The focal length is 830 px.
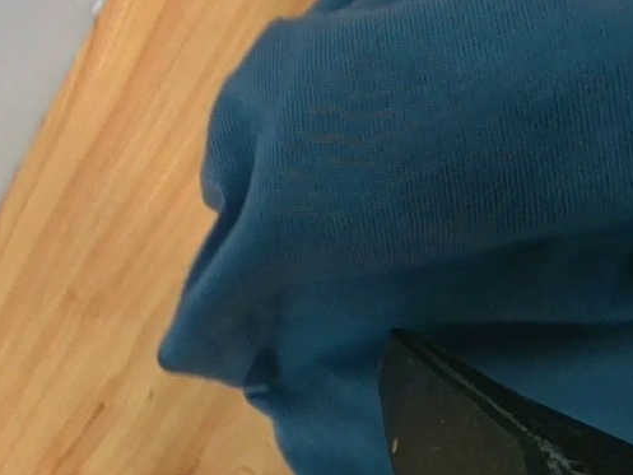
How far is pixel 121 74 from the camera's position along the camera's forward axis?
11.75 inches

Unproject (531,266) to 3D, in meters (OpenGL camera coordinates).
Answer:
(0.035, -0.005, -0.148)

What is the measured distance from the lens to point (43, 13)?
0.945 ft

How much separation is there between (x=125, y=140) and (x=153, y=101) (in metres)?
0.019

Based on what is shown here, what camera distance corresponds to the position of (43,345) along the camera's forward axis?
0.316 metres

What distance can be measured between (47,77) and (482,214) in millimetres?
222

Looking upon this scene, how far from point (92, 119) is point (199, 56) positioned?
5.3cm

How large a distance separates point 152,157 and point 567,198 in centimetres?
18.3

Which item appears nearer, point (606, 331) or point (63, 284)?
point (606, 331)

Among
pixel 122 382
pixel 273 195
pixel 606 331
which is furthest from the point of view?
pixel 122 382

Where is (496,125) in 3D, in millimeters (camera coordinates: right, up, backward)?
(27, 17, -135)

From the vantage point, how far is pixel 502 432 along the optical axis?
10.3 cm

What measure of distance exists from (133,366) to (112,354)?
1.1cm

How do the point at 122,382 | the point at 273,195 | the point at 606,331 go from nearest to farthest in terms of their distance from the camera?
the point at 273,195 → the point at 606,331 → the point at 122,382

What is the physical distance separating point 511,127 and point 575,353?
0.049 m

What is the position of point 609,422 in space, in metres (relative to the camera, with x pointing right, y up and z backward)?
(0.052, -0.034, -0.161)

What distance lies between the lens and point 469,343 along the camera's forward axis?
0.159 m

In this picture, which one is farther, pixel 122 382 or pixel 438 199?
pixel 122 382

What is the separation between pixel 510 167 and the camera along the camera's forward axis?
13.6 cm

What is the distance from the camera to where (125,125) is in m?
0.297

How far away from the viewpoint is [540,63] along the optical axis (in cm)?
13.6

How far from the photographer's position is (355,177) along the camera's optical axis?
134 mm
